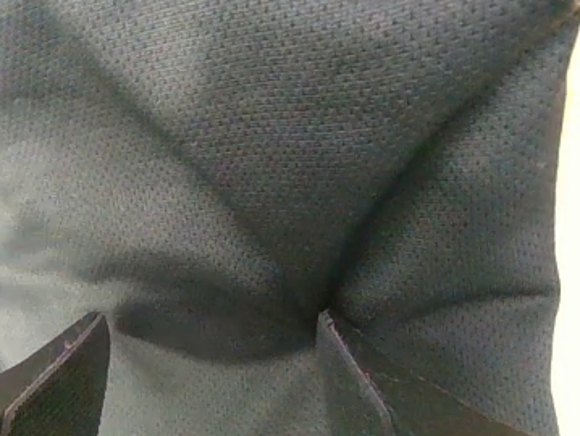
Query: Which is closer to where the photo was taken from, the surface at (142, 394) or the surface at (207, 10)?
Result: Looks like the surface at (207, 10).
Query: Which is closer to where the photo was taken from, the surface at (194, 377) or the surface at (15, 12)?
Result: Looks like the surface at (15, 12).
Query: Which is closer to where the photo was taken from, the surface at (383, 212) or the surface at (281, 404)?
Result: Looks like the surface at (383, 212).
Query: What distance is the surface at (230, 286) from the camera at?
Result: The camera is 0.132 metres from the surface at (230, 286).
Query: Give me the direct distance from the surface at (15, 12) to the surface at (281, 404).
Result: That's roughly 0.100 metres.
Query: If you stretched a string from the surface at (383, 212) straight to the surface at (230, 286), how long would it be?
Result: They're about 0.035 metres apart.
